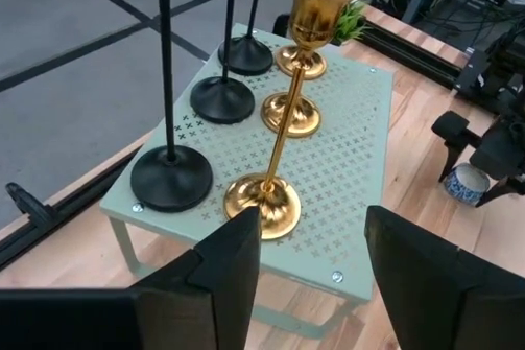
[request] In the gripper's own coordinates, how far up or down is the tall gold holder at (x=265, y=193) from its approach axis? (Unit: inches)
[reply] Down: 2.6 in
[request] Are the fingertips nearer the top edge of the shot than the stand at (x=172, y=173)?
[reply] No
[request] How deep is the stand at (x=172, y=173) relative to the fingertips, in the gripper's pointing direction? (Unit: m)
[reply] 0.161 m
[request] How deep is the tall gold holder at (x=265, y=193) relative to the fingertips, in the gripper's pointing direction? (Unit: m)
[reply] 0.165 m
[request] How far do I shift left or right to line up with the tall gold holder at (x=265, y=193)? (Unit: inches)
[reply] Left: 1.1 in
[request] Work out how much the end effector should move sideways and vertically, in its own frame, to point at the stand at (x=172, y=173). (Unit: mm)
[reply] Left: 103 mm, then down: 46 mm
